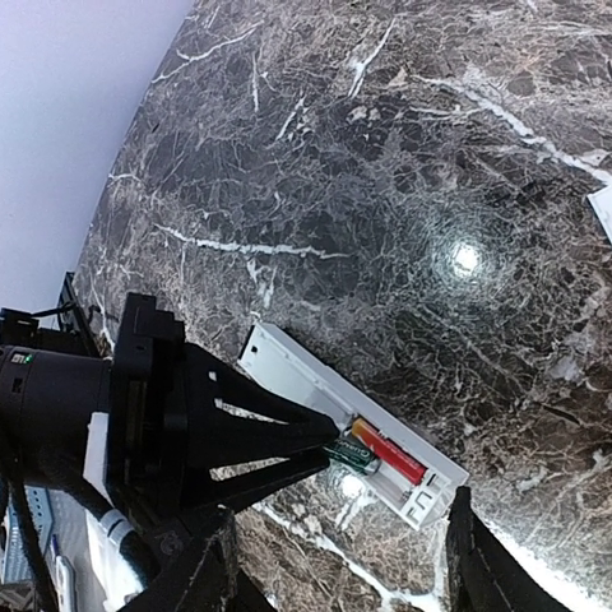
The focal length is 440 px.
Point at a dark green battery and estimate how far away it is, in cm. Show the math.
Position in the image: (347, 449)
Edge pixels: (333, 443), (379, 466)
Span in pixels = sqrt((379 - 333)^2 + (466 - 443)^2) = 51 px
Real span: about 2.4 cm
Depth = focal length * real span / span in pixels = 440 * 2.4 / 51 = 20.7 cm
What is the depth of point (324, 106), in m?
0.292
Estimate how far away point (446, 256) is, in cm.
21.1
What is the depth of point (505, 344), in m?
0.184
